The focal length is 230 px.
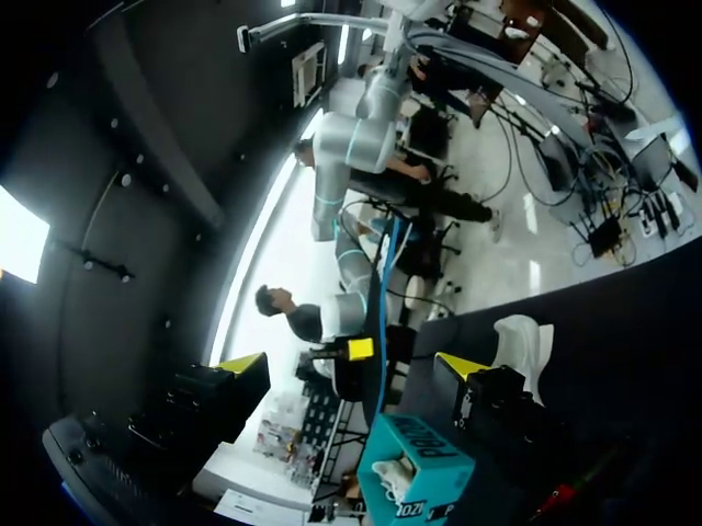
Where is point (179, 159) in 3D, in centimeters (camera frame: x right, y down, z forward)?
(-164.2, -104.2, 157.1)

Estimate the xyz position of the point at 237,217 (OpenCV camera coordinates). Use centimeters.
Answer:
(-172.6, -77.4, 315.0)

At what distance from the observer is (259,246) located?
3415 mm

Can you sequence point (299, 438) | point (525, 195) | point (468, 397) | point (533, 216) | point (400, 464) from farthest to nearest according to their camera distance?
point (299, 438)
point (525, 195)
point (533, 216)
point (400, 464)
point (468, 397)

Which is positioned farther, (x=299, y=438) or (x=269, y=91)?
(x=269, y=91)

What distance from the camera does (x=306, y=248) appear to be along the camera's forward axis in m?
3.438

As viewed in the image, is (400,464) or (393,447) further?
(393,447)

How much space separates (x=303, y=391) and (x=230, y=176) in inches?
131.36

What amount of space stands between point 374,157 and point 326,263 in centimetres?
296.7

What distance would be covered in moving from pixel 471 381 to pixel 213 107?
11.318 ft

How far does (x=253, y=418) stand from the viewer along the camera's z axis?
2.666 metres

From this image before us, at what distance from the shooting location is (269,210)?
125.94 inches

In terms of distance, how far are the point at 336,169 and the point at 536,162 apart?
171.5 cm

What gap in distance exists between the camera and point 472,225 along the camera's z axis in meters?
2.198

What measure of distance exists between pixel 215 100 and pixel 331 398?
4116 mm

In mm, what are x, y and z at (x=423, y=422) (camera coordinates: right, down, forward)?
(248, 527, 639)

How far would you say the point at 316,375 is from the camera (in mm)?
2591

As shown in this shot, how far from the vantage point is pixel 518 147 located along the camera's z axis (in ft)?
4.880

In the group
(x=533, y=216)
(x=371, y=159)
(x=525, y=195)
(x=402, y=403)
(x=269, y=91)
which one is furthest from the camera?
(x=269, y=91)

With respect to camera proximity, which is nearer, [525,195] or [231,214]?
[525,195]

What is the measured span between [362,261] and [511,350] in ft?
1.533

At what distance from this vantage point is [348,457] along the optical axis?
2.653 meters

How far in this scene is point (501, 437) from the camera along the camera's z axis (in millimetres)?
43
